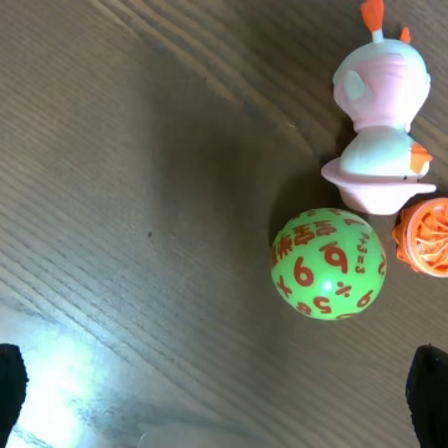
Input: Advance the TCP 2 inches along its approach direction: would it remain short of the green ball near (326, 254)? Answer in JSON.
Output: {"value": true}
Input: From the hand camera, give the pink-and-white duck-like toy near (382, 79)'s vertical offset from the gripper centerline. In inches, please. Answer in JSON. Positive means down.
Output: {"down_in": -1.8}
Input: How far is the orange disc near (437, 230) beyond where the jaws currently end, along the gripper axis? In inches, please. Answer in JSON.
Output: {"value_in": 6.4}
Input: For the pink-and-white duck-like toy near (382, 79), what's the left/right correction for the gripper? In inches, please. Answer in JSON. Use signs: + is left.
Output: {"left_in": -4.0}
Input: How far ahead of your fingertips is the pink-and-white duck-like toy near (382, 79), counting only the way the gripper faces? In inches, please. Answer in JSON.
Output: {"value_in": 7.0}
